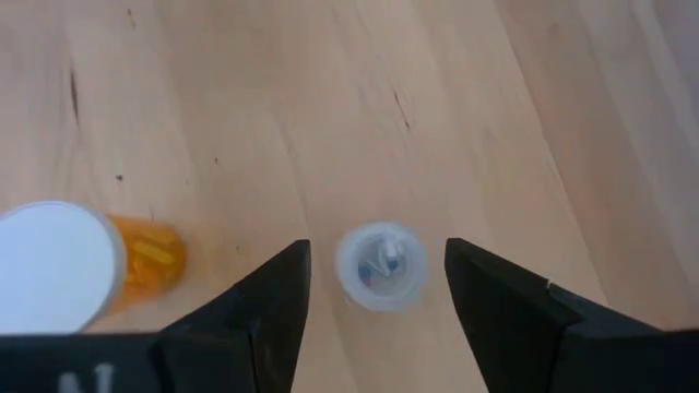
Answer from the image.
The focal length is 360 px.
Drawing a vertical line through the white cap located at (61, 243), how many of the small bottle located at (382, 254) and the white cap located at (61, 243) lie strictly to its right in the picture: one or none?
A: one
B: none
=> A: one
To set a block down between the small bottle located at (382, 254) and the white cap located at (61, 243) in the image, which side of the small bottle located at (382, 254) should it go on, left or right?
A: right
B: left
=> B: left
